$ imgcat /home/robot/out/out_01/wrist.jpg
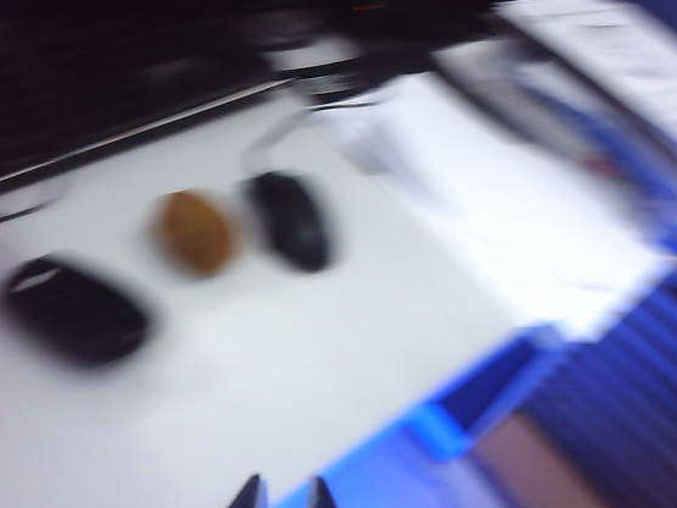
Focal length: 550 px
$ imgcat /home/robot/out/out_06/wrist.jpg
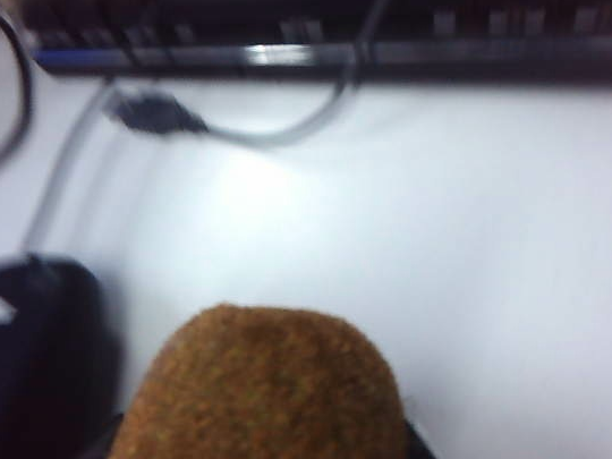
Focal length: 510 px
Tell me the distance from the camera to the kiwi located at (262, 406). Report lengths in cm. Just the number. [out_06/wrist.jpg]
7.4
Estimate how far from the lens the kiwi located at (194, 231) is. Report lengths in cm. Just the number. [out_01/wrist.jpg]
40.9
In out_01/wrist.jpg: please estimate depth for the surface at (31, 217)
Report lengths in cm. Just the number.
43.7
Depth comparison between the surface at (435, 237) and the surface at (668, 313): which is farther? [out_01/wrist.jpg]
surface at (668, 313)
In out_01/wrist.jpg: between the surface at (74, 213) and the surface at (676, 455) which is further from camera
surface at (676, 455)
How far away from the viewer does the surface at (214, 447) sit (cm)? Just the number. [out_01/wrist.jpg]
34.9
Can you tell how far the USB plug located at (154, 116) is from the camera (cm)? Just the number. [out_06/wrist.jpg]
21.4
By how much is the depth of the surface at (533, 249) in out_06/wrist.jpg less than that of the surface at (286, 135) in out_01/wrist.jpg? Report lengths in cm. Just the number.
44.9
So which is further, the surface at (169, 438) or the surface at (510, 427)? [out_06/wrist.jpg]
surface at (510, 427)
